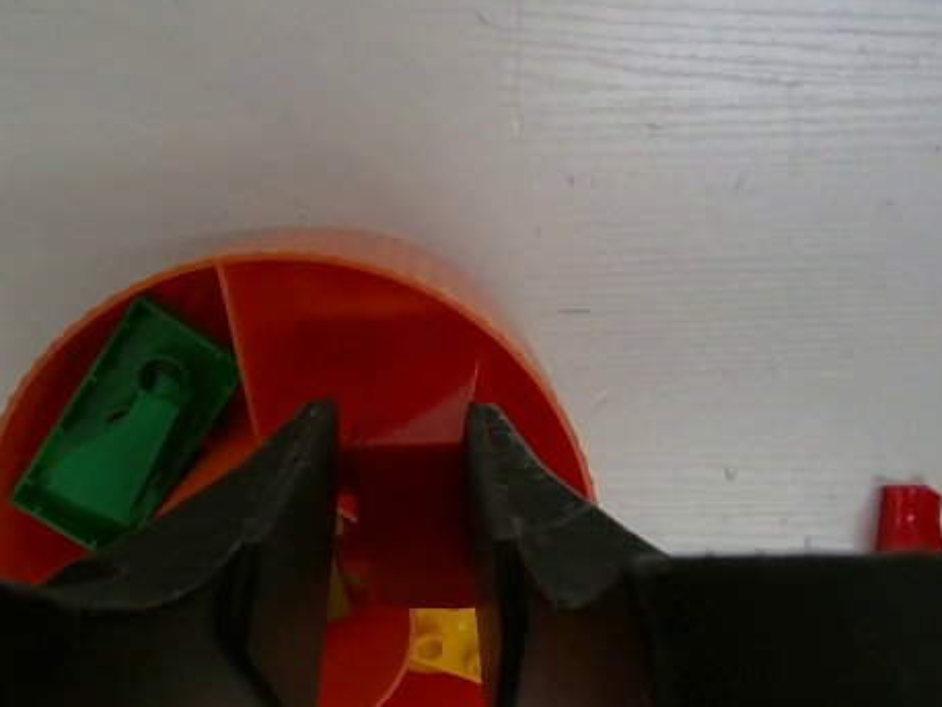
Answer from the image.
**Question:** Suppose the dark red brick near (408, 527) is rotated so it points at the green brick near (128, 424). Does it then point left or right in the camera's view?
**Answer:** left

**Question:** If a tracker's offset is estimated x minus true x (rightward positive), and it put the estimate on the green brick near (128, 424) when the truth was the dark red brick near (408, 527), is the offset positive or negative?
**Answer:** negative

**Question:** Advising a photographer using on-camera flash on two matching objects: which risks being underexposed, the yellow brick near (447, 644) or the dark red brick near (408, 527)?
**Answer:** the yellow brick

**Question:** Using a heat-style depth colormap where near is light and far is dark, would the dark red brick near (408, 527) or the yellow brick near (447, 644) be the lighter patch? Answer the yellow brick near (447, 644) or the dark red brick near (408, 527).
**Answer:** the dark red brick

